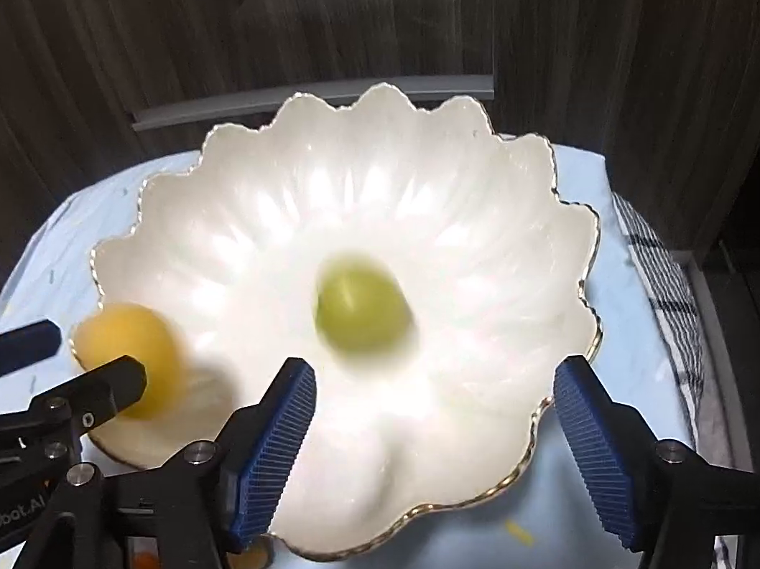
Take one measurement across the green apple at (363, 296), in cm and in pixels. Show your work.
Physical size ≈ 5.2 cm
Edges: (363, 257), (363, 356)
Apparent size = 356 - 257 = 99 px
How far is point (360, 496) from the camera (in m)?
0.170
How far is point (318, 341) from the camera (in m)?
0.241
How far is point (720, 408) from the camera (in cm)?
62.8
